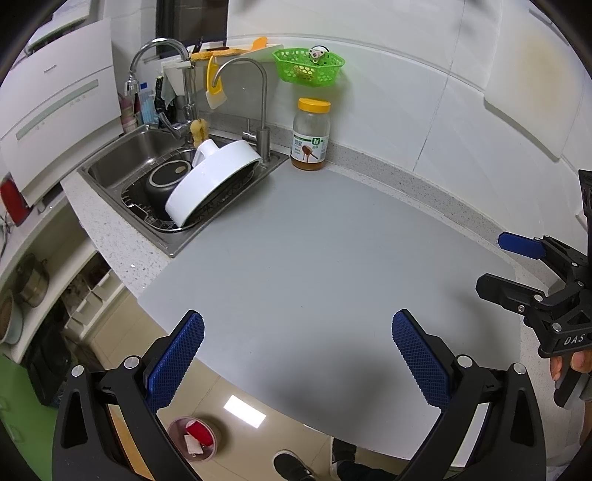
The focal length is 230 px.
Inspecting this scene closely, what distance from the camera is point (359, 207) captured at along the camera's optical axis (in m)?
0.47

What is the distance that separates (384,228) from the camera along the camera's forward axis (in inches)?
17.41

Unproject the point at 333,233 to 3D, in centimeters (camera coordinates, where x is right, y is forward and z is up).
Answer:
(6.4, 41.9, 3.1)

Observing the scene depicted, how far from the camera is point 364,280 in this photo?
36.0 cm

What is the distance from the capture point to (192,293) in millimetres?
314

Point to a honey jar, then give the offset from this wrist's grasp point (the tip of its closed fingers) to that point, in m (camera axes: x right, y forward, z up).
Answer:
[310,135], offset (0.028, 0.331, 0.290)

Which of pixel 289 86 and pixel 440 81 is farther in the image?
pixel 289 86

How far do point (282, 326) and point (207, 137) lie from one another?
1.709 feet

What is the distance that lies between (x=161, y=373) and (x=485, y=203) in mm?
650

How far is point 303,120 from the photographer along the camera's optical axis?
445 millimetres

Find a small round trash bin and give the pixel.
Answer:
[192,438]

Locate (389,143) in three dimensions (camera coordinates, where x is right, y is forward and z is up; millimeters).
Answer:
(218, 473, 255)

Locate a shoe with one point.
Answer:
(294,464)

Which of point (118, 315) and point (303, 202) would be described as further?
point (118, 315)

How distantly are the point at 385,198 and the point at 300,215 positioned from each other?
223mm

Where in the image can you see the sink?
(148,162)

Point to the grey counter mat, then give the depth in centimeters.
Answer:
(296,259), 37.4 centimeters

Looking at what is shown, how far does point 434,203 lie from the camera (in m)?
0.50

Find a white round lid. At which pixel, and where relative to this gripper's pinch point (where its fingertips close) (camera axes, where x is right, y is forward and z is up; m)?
[214,181], offset (-0.136, 0.213, 0.147)

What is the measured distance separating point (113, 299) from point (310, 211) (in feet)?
4.26

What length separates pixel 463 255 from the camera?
0.42 meters

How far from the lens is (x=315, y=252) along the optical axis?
0.39 m

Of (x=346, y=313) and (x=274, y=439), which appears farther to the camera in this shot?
(x=274, y=439)
